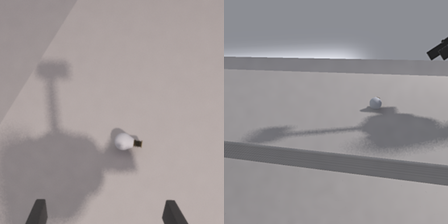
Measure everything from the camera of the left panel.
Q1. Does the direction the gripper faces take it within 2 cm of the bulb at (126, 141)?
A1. no

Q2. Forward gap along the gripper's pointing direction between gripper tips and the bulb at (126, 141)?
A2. Around 12.9 cm to go.

